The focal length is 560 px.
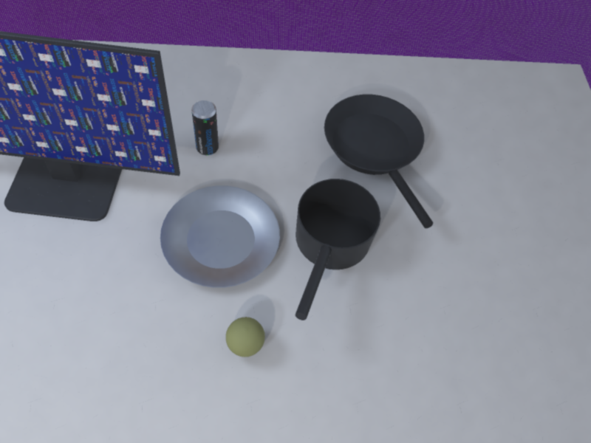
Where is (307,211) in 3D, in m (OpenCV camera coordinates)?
(0.027, -0.022, 1.242)

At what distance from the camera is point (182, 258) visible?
1.154m

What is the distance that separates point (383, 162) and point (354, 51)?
1673 millimetres

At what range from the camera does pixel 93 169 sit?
4.123 feet

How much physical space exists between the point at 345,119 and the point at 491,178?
1.244ft

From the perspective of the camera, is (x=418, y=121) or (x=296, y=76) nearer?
(x=418, y=121)

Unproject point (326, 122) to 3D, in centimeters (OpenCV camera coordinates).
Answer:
(7.5, -23.5, 134.1)

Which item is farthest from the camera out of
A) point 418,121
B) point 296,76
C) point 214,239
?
point 296,76

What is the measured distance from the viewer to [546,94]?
1505 mm

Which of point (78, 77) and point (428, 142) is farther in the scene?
point (428, 142)

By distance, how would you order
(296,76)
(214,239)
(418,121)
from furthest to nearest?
1. (296,76)
2. (418,121)
3. (214,239)

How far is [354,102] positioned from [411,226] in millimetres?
357

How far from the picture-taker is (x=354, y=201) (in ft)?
4.033

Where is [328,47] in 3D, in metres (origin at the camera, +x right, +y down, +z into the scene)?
(0.166, -0.880, 2.843)

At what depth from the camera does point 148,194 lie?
1244 mm

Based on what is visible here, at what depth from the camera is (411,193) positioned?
1226 millimetres

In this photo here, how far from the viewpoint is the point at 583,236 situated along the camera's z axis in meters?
1.270

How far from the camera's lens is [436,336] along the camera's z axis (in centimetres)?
111.6

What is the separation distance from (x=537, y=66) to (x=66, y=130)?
1240 millimetres

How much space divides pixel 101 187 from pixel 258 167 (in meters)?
0.350

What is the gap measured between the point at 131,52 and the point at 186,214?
1.333 feet

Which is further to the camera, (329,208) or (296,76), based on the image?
(296,76)

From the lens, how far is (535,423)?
103.9cm
